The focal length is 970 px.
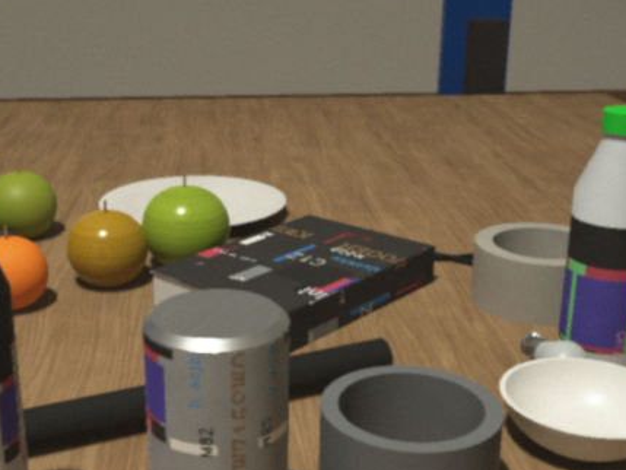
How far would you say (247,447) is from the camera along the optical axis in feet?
1.38

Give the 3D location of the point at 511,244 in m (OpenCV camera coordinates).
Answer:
(0.160, 0.008, 0.802)

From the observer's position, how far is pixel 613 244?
0.63m

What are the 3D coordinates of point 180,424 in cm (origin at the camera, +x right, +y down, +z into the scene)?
(-5.7, 8.2, 41.6)

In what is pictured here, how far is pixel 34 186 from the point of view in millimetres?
882

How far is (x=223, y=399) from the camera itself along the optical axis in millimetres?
410

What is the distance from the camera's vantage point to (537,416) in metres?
0.59

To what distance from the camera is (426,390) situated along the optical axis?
54.6cm

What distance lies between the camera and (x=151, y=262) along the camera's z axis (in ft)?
2.79

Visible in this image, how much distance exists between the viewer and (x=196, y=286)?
0.71m

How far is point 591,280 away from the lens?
2.103ft
